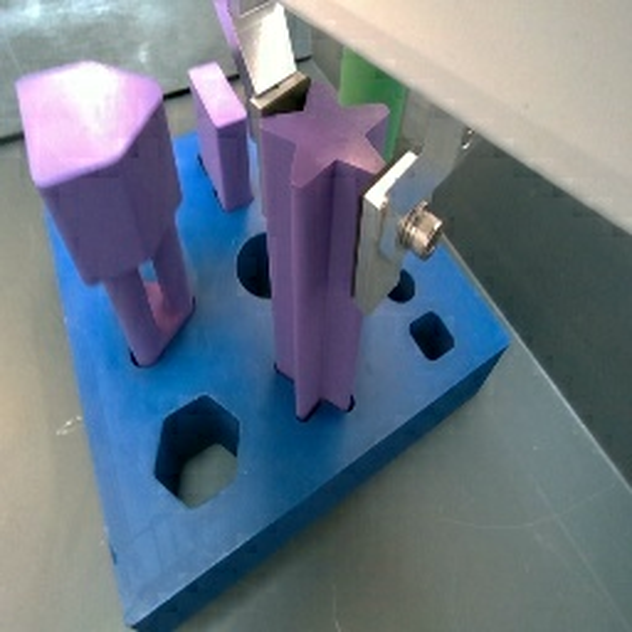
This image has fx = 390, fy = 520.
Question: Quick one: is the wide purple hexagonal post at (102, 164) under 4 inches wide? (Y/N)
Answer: Y

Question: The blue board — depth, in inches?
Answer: 6.7 inches

